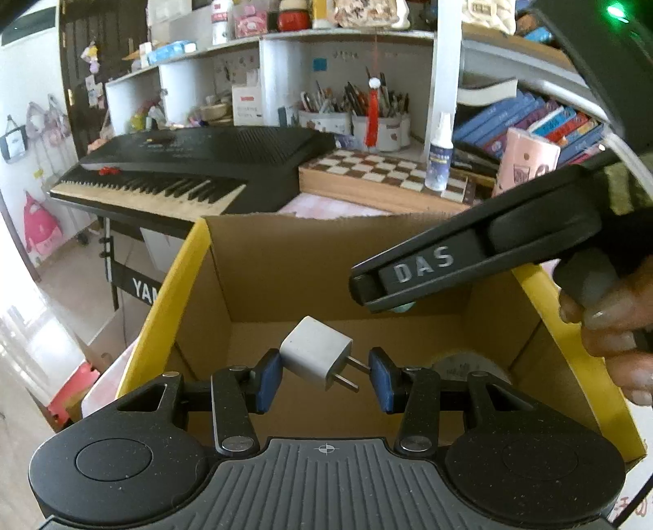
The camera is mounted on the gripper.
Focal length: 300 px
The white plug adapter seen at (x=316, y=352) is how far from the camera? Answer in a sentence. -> The distance from the camera to the white plug adapter seen at (x=316, y=352) is 13.5 centimeters.
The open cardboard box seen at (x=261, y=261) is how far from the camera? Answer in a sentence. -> The distance from the camera to the open cardboard box seen at (x=261, y=261) is 23.1 centimeters.
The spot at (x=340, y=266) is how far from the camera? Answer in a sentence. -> The distance from the camera to the spot at (x=340, y=266) is 23.8 centimeters.
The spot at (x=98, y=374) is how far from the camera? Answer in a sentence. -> The distance from the camera to the spot at (x=98, y=374) is 74.2 centimeters.
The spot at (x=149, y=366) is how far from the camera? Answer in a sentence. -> The distance from the camera to the spot at (x=149, y=366) is 12.1 centimeters.
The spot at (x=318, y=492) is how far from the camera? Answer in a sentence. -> The distance from the camera to the spot at (x=318, y=492) is 4.6 centimeters.
